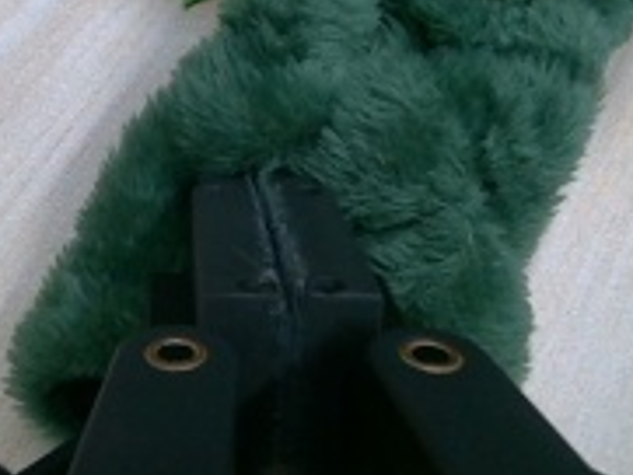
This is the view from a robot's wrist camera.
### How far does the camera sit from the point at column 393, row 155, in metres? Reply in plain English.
The camera sees the point at column 393, row 155 at a depth of 0.09 metres.

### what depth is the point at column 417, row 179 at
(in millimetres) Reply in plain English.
The point at column 417, row 179 is at a depth of 94 millimetres.

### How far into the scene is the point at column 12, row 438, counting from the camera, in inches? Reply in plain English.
In this image, the depth of the point at column 12, row 438 is roughly 4 inches.

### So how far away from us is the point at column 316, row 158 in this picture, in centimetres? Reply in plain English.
Relative to the camera, the point at column 316, row 158 sits at a depth of 9 centimetres.

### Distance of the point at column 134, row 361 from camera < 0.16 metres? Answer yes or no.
yes

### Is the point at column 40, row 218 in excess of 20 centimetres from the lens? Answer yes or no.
no

